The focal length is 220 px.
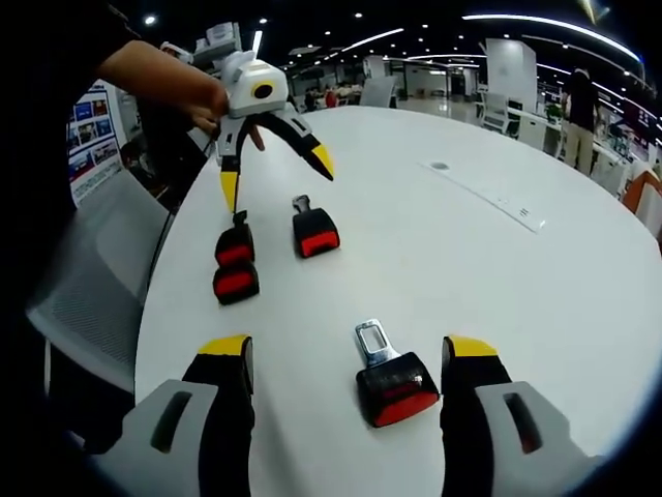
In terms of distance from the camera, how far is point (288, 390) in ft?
0.476

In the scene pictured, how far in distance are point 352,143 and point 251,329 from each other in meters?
0.583

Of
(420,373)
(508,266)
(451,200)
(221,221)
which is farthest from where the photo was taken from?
(221,221)

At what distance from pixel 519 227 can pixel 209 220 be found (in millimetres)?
558

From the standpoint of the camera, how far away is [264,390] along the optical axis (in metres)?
0.145

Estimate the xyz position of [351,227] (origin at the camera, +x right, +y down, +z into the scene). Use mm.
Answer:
(18, -23, 300)

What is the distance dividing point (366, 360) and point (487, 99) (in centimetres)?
289.9

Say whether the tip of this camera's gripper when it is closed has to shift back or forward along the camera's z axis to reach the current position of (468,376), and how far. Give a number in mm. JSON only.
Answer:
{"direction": "back", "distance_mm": 65}

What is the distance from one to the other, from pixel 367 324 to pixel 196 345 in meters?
0.183

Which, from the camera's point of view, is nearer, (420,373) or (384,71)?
(420,373)

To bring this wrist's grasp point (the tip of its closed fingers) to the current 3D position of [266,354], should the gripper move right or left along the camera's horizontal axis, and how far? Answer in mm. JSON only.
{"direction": "left", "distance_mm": 68}

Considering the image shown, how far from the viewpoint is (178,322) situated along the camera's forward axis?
0.205m

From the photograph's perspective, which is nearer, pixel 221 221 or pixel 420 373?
pixel 420 373

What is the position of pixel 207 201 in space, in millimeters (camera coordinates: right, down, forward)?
(-327, -107, 473)

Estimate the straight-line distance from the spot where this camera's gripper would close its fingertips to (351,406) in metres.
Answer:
0.060

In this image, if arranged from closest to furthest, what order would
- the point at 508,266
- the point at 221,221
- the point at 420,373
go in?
the point at 420,373 < the point at 508,266 < the point at 221,221

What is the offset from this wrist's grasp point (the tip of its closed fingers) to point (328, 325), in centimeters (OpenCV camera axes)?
(-1.3, 1.3, 6.5)

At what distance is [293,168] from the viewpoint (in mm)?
529

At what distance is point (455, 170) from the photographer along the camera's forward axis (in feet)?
1.316

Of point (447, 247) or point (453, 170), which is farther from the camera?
point (453, 170)

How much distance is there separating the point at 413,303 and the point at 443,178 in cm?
29.6

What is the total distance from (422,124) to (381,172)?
525 millimetres

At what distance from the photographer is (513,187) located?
0.332 m

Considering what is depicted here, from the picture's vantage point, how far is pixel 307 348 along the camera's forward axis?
0.175 meters

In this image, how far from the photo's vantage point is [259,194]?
438mm

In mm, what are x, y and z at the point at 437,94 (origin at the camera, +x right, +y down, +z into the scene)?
(2804, -4217, 4656)

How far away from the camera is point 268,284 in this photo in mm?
239
